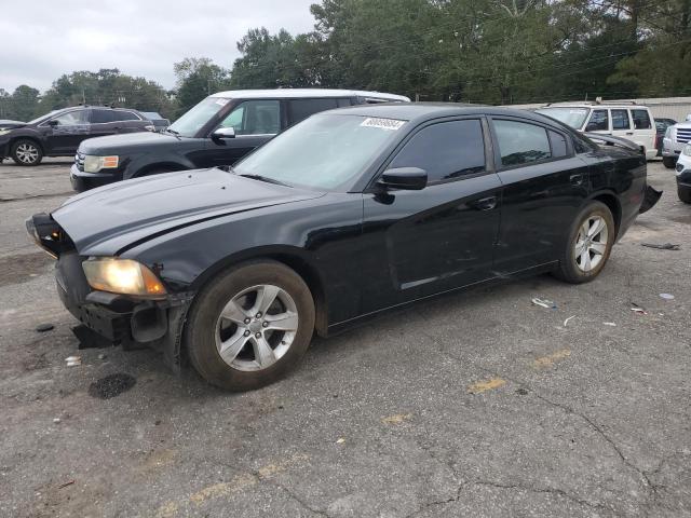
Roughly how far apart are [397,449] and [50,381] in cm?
204

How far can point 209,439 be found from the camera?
263 centimetres

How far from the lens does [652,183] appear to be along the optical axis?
11.9 metres

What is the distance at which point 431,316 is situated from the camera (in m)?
4.14

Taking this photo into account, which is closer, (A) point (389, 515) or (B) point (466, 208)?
(A) point (389, 515)

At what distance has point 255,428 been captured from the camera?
8.91 ft

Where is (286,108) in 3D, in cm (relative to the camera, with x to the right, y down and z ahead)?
(-82, -209, 753)

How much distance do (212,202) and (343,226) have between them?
790mm

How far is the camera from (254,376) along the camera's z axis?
3.03 meters

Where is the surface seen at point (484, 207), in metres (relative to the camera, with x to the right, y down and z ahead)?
(0.99, -0.37, 3.86)

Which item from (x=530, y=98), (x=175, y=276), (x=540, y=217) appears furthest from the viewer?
(x=530, y=98)

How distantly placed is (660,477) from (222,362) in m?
2.15

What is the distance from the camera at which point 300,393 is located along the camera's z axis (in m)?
3.05

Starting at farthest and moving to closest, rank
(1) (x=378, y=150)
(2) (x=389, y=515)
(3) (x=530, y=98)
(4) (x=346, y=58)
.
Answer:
(4) (x=346, y=58) > (3) (x=530, y=98) > (1) (x=378, y=150) > (2) (x=389, y=515)

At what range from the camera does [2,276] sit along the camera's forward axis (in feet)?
16.9

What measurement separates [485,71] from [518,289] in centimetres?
5056

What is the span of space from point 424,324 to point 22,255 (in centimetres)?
456

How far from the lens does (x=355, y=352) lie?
3.55 metres

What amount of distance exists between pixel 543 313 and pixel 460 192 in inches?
49.7

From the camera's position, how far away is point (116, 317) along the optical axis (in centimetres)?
268

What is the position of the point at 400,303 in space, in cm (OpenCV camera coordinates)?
(36, 29, 356)

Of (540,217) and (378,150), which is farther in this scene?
(540,217)
